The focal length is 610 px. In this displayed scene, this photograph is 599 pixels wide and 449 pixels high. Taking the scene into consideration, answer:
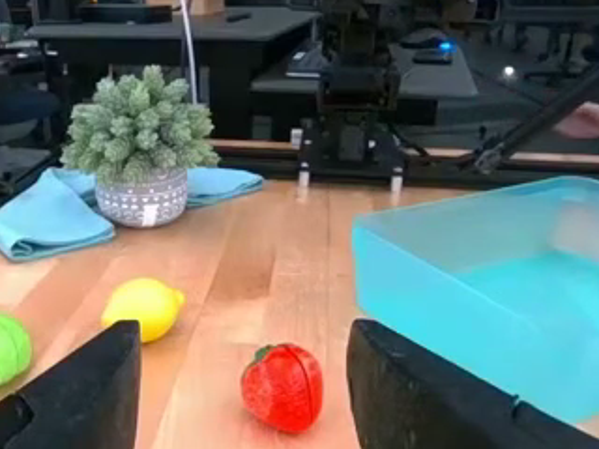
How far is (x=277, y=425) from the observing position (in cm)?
32.8

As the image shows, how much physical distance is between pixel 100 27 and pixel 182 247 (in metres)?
0.705

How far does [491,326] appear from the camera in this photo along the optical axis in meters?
0.363

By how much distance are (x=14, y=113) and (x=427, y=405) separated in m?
3.121

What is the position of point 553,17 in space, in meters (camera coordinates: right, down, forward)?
(1.302, -1.083, 3.476)

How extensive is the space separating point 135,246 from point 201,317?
0.142 m

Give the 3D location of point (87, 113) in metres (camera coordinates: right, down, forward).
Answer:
(-0.193, -0.102, 0.531)

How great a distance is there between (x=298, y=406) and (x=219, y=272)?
0.207m

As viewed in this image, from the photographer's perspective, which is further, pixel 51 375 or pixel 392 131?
pixel 392 131

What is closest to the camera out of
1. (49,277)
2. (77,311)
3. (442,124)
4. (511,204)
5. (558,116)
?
(77,311)

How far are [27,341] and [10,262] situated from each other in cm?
17.4

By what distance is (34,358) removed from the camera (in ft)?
1.235

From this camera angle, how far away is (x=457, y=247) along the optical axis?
0.528m

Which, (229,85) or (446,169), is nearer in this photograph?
(446,169)

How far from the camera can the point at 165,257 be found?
1.751 ft

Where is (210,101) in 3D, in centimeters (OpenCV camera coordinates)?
(-15.7, -21.3, 105.2)

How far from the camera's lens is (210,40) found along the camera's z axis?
1.006 meters

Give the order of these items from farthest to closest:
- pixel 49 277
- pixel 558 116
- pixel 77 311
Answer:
1. pixel 558 116
2. pixel 49 277
3. pixel 77 311

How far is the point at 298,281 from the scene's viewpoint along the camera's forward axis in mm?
507

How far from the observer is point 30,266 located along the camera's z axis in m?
0.494

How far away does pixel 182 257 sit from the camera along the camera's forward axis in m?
0.536

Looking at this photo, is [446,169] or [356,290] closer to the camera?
[356,290]

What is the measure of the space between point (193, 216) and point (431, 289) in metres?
0.300
